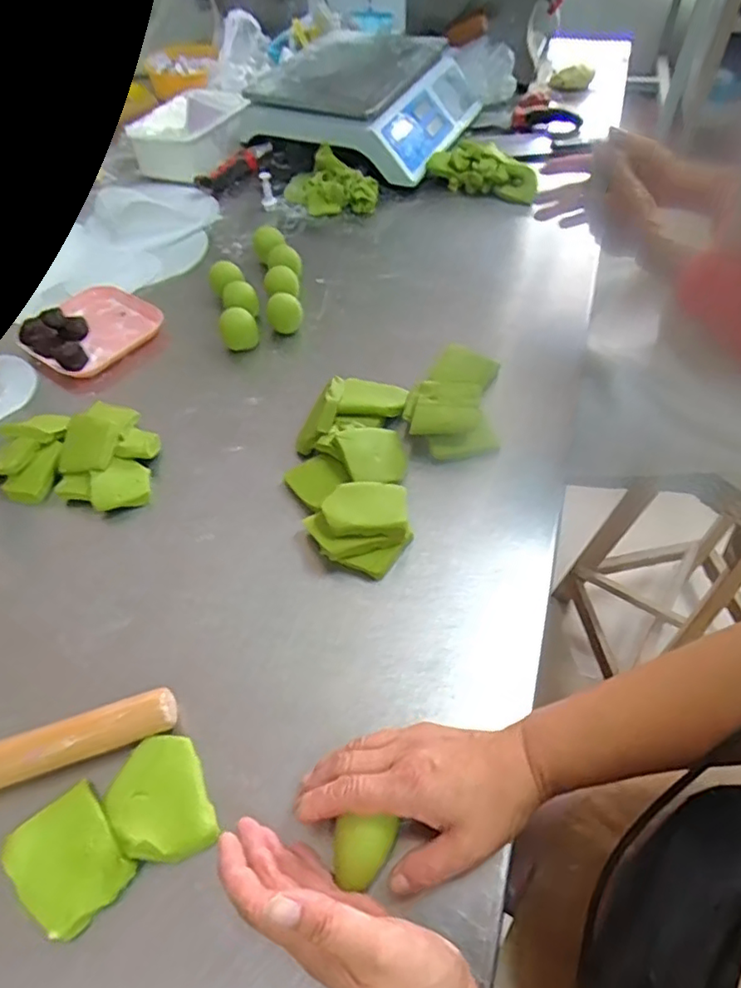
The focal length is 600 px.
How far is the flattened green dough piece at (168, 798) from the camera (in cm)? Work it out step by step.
Opposite edges: (142, 741), (182, 860)
Physical size ≈ 8.5 cm
Size in pixels = √((182 - 142)² + (860 - 741)²) = 126 px
Depth = focal length × physical size / size in pixels = 600 × 8.5 / 126 = 40.5 cm
